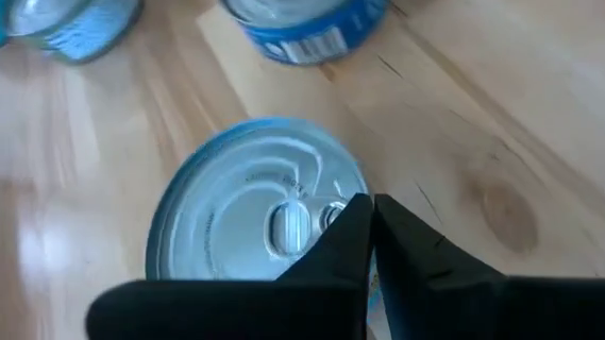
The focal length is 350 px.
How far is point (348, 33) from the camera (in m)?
0.17
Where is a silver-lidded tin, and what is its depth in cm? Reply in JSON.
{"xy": [268, 182], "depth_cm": 12.6}
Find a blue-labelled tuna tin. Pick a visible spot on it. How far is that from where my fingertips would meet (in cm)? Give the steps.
Where the fingertips would meet: at (374, 212), depth: about 11.0 cm
Blue-labelled tuna tin: at (305, 3), depth: about 15.6 cm
Forward = object depth - fingertip depth = 15.6 - 11.0 = 4.6 cm
Right of the fingertips: about -2.7 cm
Down from the fingertips: about -8.6 cm
Total distance = sqrt(forward^2 + right^2 + down^2) = sqrt(4.6^2 + (-2.7)^2 + (-8.6)^2) = 10.1 cm
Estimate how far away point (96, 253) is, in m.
0.17
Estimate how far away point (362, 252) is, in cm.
6.8
